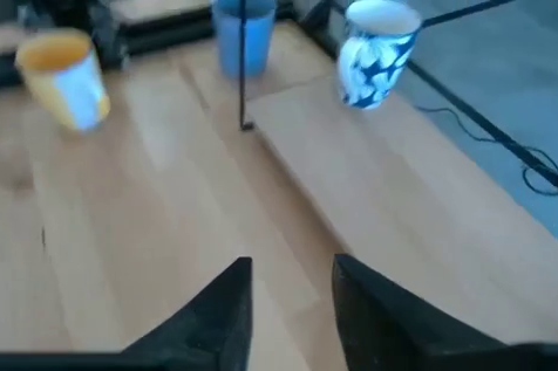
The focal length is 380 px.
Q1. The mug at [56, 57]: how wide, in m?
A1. 0.082 meters

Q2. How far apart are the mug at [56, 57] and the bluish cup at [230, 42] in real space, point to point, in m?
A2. 0.226 meters

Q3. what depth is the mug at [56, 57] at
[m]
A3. 0.466 meters

